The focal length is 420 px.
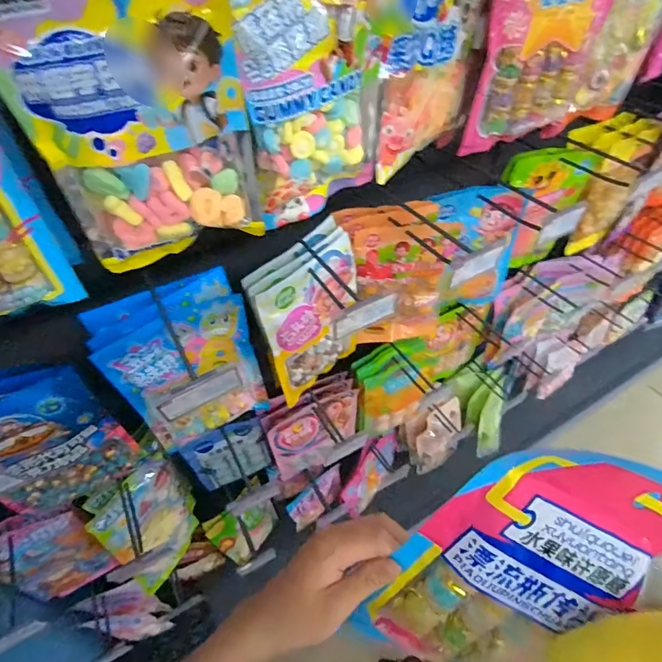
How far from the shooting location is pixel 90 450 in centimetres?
50.5

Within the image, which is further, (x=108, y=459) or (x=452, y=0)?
(x=108, y=459)

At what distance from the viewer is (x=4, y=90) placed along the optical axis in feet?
0.91

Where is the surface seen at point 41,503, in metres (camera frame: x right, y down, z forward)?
(-0.365, 0.217, 0.521)

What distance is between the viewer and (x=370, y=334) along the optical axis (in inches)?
29.03

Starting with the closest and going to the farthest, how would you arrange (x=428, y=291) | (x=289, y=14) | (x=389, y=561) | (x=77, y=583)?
(x=389, y=561) < (x=289, y=14) < (x=428, y=291) < (x=77, y=583)

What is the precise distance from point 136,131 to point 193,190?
0.214 feet

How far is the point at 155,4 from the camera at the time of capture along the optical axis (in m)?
0.27

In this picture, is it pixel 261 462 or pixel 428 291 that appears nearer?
pixel 428 291

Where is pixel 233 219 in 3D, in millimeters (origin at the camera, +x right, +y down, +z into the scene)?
(-95, -109, 398)

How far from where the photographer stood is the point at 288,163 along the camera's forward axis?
0.40 meters

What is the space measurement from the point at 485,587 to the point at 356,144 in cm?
41.0

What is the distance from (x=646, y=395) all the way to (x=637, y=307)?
0.68 metres

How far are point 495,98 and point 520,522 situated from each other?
0.49m

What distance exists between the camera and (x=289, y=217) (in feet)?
1.49

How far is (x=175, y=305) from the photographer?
508 mm

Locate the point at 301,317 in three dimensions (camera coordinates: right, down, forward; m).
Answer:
(-0.040, -0.019, 0.574)

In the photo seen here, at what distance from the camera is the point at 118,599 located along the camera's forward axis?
84.7cm

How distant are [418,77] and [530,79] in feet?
0.51

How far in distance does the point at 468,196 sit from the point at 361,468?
679mm

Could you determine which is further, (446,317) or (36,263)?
(446,317)

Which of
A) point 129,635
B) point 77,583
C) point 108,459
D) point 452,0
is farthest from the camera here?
point 129,635

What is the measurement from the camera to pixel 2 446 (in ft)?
1.41
